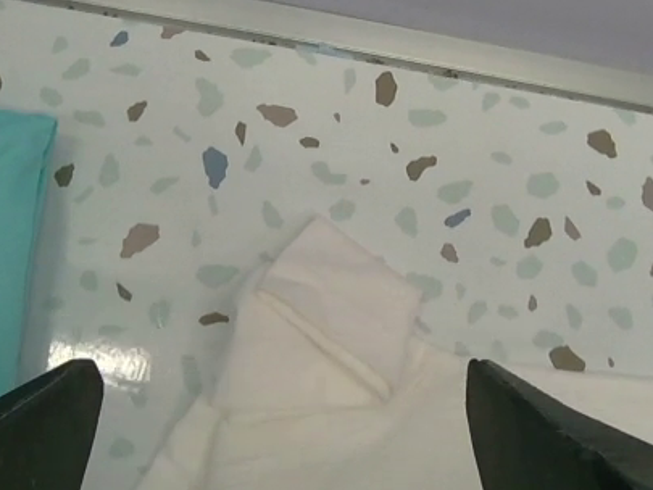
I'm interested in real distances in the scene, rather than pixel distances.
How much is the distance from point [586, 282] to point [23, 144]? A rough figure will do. 29 centimeters.
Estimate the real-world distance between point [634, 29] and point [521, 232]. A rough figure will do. 13 centimeters.
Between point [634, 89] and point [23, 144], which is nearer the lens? Point [23, 144].
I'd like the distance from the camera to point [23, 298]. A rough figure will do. 27 centimeters.
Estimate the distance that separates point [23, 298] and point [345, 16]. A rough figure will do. 22 centimeters.
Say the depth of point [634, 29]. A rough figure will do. 34 centimeters.
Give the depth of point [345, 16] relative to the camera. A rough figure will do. 36 centimeters.
